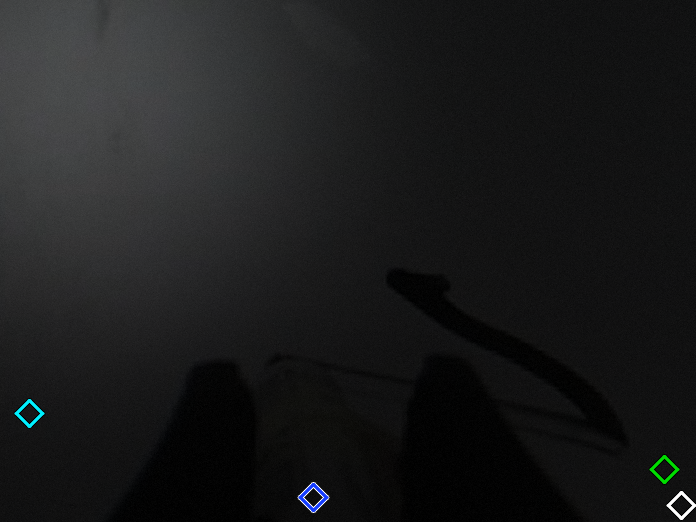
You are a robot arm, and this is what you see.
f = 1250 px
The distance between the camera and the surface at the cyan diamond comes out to twenty-five centimetres.
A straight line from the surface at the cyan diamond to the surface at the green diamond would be twelve centimetres long.
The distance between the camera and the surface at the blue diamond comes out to eleven centimetres.
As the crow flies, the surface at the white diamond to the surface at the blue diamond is thirteen centimetres.
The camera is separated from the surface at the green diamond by twenty-two centimetres.
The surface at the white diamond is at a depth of twenty-two centimetres.
